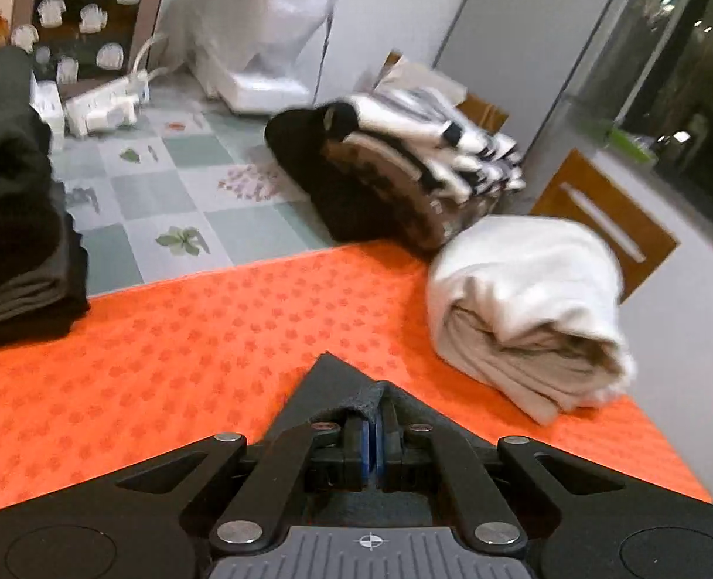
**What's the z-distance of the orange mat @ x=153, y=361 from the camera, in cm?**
33.5cm

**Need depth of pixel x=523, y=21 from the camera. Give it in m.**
1.148m

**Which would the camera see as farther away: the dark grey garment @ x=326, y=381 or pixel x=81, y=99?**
Pixel x=81, y=99

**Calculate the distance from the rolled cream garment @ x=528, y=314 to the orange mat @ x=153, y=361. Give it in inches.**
12.7in

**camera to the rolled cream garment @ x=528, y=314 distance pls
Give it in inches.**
14.4in

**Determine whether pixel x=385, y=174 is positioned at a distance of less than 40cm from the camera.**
No

